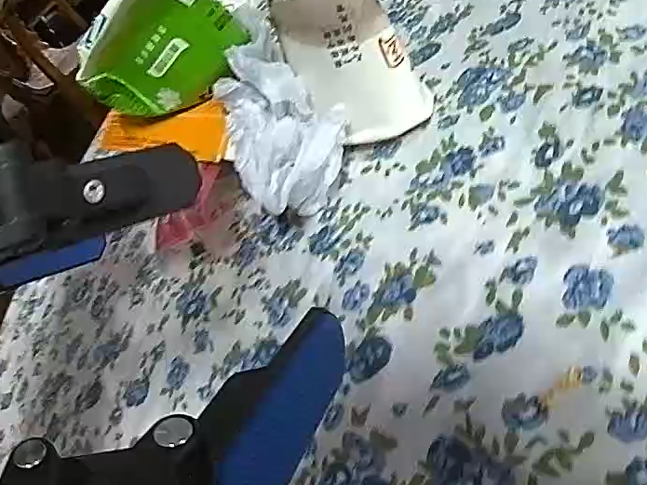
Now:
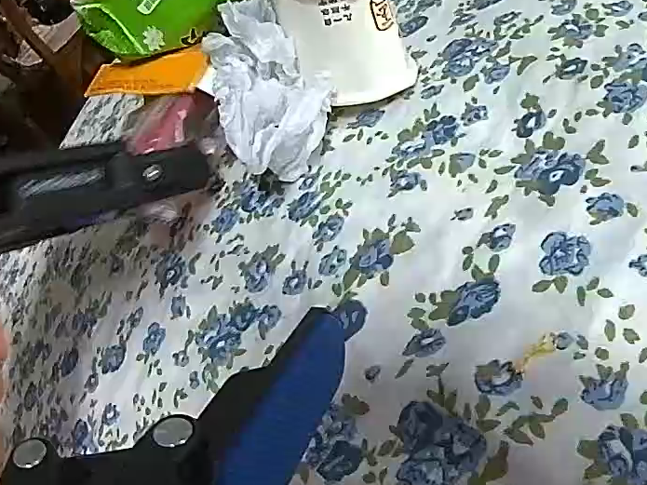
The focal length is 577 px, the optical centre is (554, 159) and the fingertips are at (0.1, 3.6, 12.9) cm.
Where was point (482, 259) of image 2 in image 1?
[505, 293]
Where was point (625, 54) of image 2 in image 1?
[640, 81]
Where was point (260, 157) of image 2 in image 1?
[278, 196]
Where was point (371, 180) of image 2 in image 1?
[391, 213]
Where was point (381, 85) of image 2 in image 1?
[395, 120]
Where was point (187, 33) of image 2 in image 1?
[202, 90]
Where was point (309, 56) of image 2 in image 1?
[321, 94]
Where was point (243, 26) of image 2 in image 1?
[251, 69]
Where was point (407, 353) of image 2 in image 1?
[433, 388]
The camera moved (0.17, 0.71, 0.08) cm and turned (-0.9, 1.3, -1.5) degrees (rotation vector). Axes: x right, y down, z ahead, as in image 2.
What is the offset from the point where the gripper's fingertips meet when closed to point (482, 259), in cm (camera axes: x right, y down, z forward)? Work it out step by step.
Match in image 1: (505, 293)
Lens distortion: too large to triangulate
Depth by eye ≈ 16.0 cm
Right of the camera = (x - centre x) × depth / focal length = (482 - 554) × 16.0 / 577 = -2.0 cm
Down from the camera = (y - centre y) × depth / focal length = (259 - 159) × 16.0 / 577 = 2.8 cm
From the fingertips = (right, down, depth) - fingertips = (-2.0, 2.8, 16.0) - (0.1, 3.6, 12.9) = (-2.1, -0.8, 3.1) cm
Is that point where the fingertips would close? no
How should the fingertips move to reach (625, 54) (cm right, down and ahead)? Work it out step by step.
Match in image 1: (640, 81)
Lens distortion: small
Corrected for the turn = (640, 81) rotated by (0.9, -1.3, 1.5) degrees = (629, 74)
Parallax in y = 74 - 54 = 20 px
Pixels from centre = 74 - 159 = -85 px
Depth = (focal length × move down - pixels from centre × move ahead) / parallax = (577 × 0.71 - (-85) × 0.08) / 20 = (409.67 - (-6.8)) / 20 = 416.47 / 20 = 20.8 cm
Right of the camera = (x - centre x) × depth / focal length = (625 - 554) × 20.8 / 577 = 2.6 cm
Down from the camera = (y - centre y) × depth / focal length = (54 - 159) × 20.8 / 577 = -3.8 cm
From the fingertips = (right, down, depth) - fingertips = (2.6, -3.8, 20.8) - (0.1, 3.6, 12.9) = (2.5, -7.4, 7.9) cm
Is that point where the fingertips would close? no
